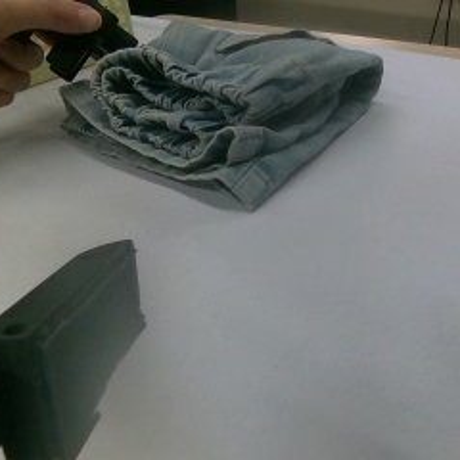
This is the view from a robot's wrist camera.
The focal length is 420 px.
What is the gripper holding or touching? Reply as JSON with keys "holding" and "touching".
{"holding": null, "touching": null}
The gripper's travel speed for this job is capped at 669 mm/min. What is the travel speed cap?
The travel speed is capped at 669 mm/min.
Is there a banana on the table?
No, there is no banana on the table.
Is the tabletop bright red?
No, it's white.
width of the jeans at column 234, row 106?
The width across the jeans at column 234, row 106 works out to 159 mm.
